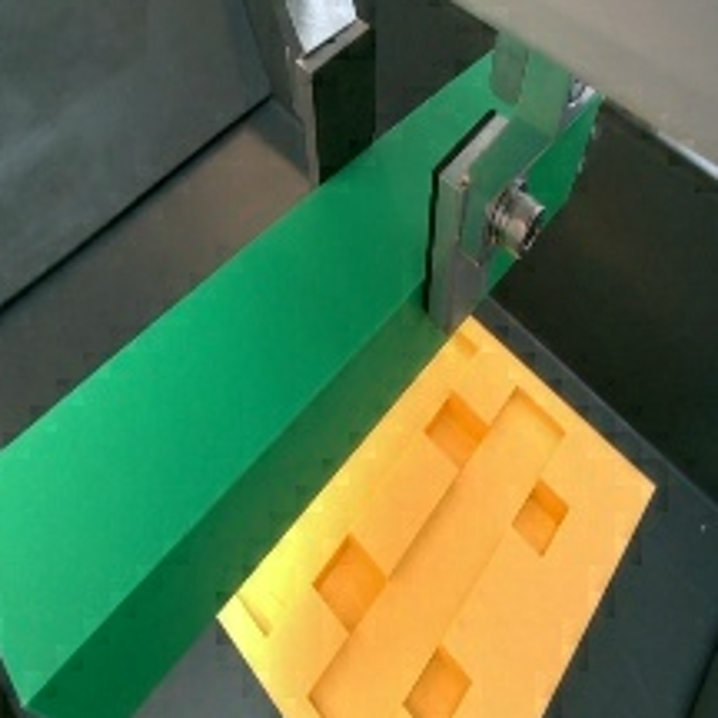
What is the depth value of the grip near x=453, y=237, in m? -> About 0.111 metres.
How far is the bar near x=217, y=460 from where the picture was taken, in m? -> 0.099 metres, roughly.
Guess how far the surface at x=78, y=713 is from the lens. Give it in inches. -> I'd say 3.6 inches.
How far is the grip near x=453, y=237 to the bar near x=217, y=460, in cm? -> Somewhere around 5.9 centimetres.
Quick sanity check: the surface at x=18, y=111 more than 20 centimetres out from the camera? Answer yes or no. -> Yes.
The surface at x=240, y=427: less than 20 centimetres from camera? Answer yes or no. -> Yes.
